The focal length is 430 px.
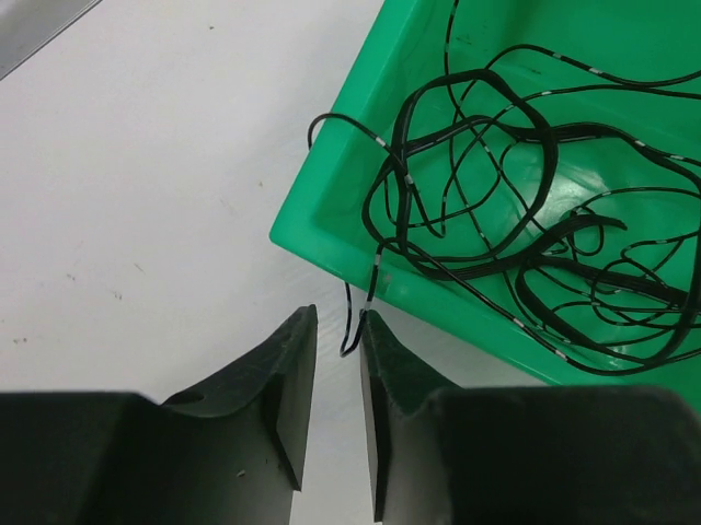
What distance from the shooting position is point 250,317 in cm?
21.0

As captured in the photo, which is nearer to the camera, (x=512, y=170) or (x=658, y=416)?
(x=658, y=416)

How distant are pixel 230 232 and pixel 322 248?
0.345 feet

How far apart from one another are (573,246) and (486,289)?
39 mm

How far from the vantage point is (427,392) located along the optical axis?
0.077 meters

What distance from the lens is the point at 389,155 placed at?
0.537 feet

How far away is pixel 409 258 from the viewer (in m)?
0.171

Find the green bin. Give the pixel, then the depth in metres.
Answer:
[330, 234], 0.121 metres

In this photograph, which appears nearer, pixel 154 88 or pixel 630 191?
pixel 630 191

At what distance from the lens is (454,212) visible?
186 millimetres

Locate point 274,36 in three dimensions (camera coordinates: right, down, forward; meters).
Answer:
(-0.039, -0.113, 0.207)

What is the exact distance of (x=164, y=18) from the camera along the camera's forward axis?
0.218m

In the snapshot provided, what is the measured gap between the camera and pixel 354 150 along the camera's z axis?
0.125 metres

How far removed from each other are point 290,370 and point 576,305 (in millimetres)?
131

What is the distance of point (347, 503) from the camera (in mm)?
202

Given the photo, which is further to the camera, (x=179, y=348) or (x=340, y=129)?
(x=179, y=348)

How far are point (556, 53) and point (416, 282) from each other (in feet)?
0.346

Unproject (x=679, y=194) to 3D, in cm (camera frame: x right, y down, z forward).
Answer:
(13.3, -3.0, 17.2)
